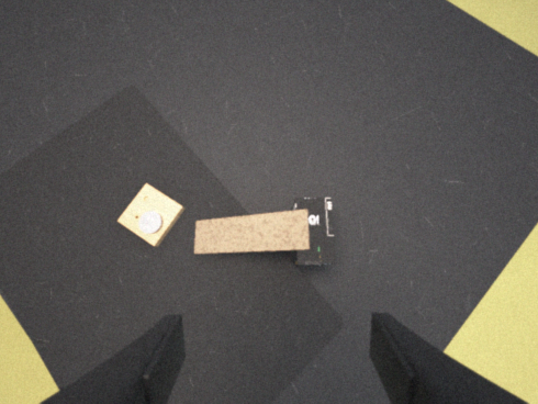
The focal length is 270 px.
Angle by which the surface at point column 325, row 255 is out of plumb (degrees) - 90°
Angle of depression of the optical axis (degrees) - 76°
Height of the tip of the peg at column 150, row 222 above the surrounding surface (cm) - 0.9 centimetres
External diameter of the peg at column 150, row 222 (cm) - 3.4 centimetres
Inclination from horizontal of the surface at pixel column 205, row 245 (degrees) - 26°
